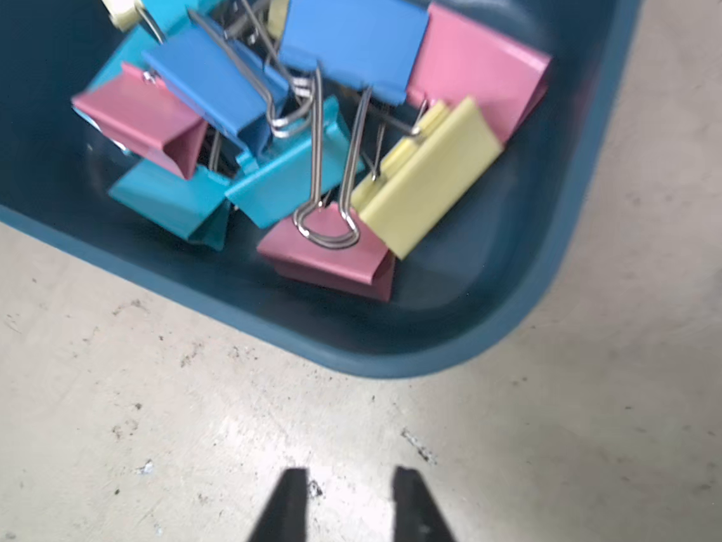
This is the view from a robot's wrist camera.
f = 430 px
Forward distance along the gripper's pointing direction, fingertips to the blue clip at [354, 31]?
About 11.9 centimetres.

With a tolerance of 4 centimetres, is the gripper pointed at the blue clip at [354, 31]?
No.

